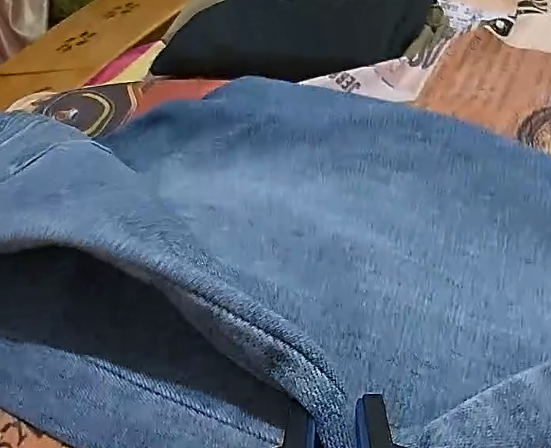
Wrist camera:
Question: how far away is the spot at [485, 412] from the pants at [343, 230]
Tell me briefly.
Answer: Close to 3.4 inches.

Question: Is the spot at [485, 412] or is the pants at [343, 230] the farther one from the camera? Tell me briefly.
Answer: The pants at [343, 230], I'd say.

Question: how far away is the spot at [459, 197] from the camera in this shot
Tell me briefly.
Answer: About 7.5 inches.

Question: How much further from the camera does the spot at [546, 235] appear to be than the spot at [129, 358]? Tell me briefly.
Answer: Roughly 1.0 inches farther from the camera.

